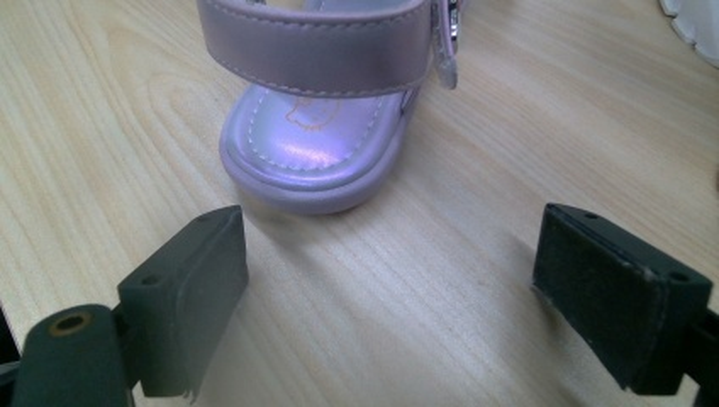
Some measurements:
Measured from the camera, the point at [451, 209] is eleven centimetres away.
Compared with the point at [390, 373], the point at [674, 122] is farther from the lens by four centimetres.
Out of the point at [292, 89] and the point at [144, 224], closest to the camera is the point at [292, 89].
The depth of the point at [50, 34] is fifteen centimetres.
